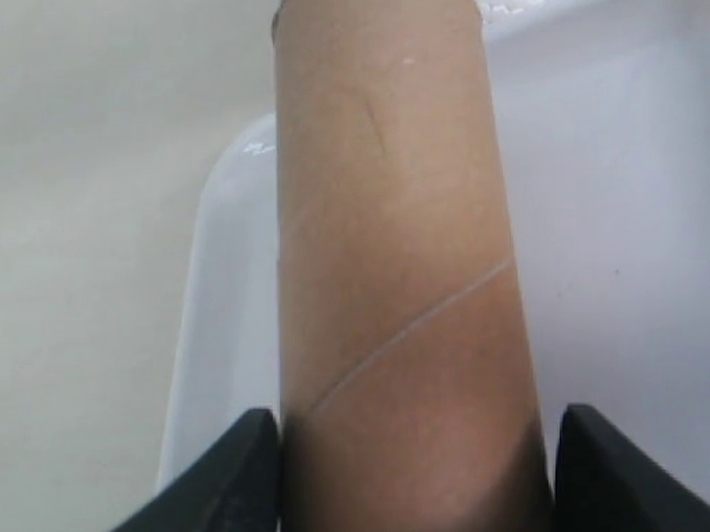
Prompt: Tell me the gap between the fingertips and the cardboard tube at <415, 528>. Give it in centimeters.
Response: That's about 3.2 centimeters.

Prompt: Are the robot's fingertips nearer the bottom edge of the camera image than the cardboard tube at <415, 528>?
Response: No.

